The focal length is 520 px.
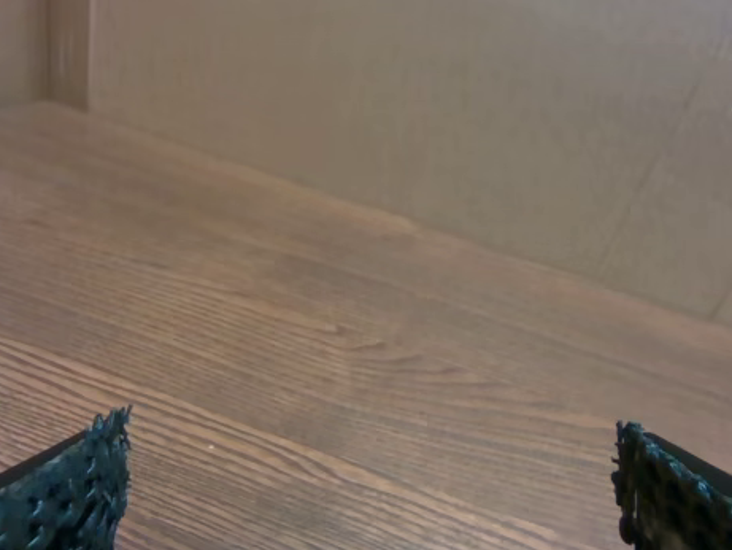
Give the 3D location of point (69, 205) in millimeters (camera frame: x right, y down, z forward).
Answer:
(-266, -62, 465)

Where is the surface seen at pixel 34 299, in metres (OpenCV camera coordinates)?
(-0.227, 0.017, 0.355)

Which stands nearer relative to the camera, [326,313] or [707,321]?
[326,313]

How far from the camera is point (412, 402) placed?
1.172 feet

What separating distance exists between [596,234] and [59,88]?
0.690m

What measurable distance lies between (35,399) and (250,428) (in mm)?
119

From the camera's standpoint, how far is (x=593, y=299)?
563mm

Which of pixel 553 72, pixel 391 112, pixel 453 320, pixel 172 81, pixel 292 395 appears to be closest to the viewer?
pixel 292 395

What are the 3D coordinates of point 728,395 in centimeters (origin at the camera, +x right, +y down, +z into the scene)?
(33.4, 11.1, 46.5)

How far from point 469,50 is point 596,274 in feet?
0.973

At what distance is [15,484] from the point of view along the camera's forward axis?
0.234ft

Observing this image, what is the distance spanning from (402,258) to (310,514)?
31.0cm

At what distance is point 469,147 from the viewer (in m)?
0.581

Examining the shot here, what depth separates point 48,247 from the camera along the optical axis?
1.340ft

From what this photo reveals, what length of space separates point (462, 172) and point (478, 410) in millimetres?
314

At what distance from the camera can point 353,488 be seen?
288 mm

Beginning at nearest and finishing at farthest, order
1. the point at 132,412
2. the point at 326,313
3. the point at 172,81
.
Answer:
the point at 132,412, the point at 326,313, the point at 172,81

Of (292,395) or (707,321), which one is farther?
(707,321)

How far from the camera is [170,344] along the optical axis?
0.351m

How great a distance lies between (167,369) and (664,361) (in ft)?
1.450

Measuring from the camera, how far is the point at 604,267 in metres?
0.603

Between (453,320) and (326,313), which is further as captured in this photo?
(453,320)

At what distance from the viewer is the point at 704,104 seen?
1.679 feet
